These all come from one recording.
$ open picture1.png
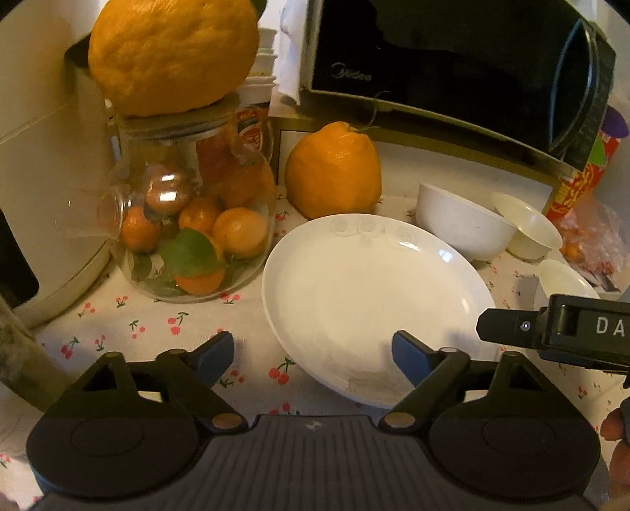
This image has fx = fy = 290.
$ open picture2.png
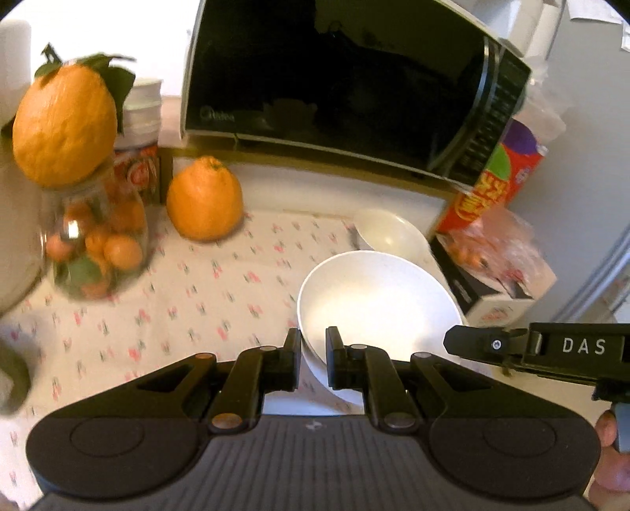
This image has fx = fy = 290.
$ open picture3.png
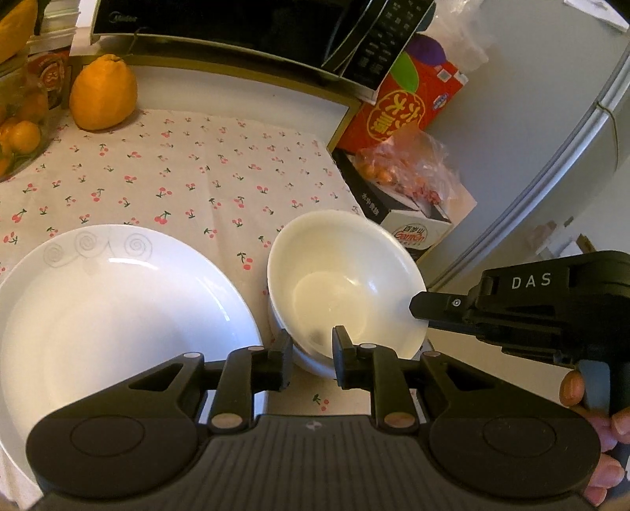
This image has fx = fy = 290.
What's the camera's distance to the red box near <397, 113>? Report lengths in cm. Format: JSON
{"result_cm": 64}
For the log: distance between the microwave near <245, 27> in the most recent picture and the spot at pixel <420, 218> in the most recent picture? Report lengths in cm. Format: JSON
{"result_cm": 54}
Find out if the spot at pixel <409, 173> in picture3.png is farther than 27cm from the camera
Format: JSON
{"result": true}
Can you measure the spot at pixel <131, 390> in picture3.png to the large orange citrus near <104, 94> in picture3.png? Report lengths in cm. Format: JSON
{"result_cm": 34}
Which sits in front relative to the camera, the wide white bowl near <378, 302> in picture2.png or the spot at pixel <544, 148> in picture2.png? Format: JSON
{"result": "wide white bowl near <378, 302> in picture2.png"}
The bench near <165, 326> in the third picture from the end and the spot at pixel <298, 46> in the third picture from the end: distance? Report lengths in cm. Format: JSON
{"result_cm": 28}
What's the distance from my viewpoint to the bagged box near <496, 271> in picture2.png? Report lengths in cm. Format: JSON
{"result_cm": 60}
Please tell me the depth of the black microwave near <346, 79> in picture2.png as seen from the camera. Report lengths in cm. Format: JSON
{"result_cm": 28}
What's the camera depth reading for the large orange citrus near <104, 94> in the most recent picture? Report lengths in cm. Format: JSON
{"result_cm": 23}
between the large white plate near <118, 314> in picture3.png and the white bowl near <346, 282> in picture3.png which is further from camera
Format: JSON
{"result": "white bowl"}
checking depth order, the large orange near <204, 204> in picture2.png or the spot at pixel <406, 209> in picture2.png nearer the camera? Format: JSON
{"result": "large orange near <204, 204> in picture2.png"}
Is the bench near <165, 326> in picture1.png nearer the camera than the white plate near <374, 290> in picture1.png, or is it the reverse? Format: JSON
{"result": "bench"}
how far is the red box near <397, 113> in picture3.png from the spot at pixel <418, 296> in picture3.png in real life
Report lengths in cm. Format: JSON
{"result_cm": 63}
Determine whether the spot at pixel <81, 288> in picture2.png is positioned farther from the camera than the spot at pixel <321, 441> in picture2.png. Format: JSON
{"result": true}
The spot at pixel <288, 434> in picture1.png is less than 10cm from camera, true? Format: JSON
{"result": true}
